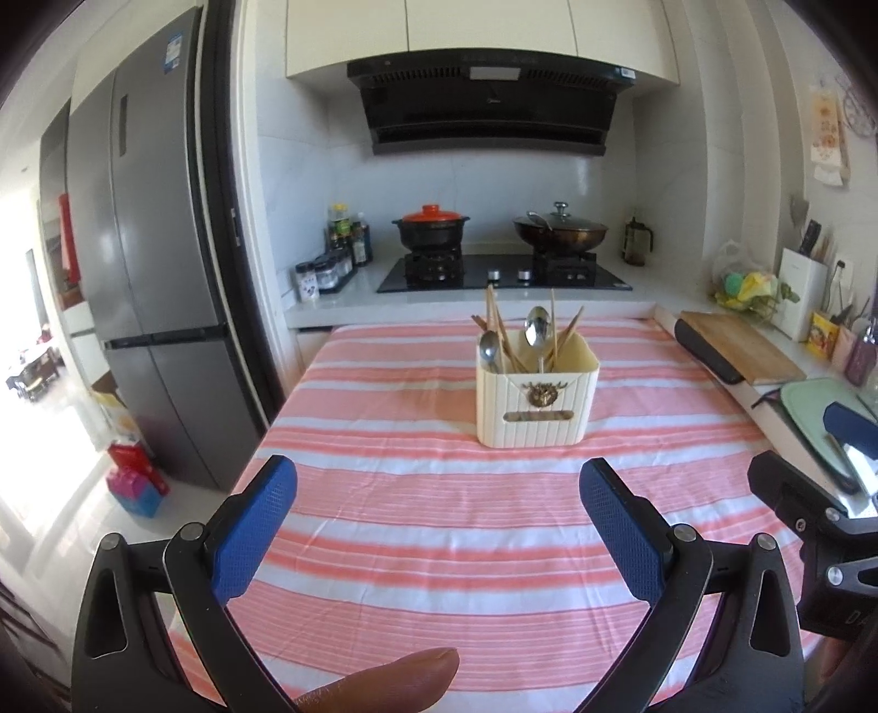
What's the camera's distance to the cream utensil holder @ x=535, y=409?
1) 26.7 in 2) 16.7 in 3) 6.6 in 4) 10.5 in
2) 16.7 in

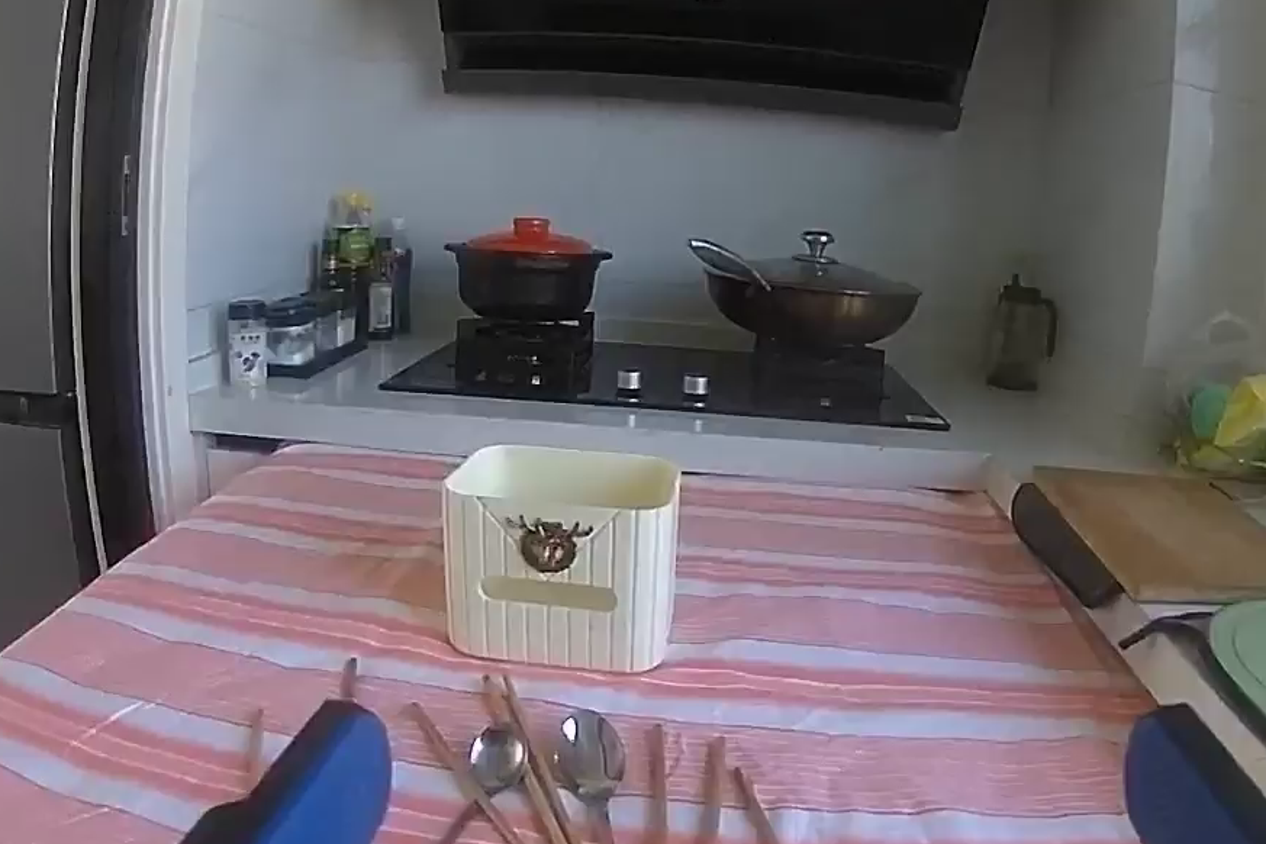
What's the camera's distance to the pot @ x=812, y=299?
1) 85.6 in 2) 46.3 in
2) 46.3 in

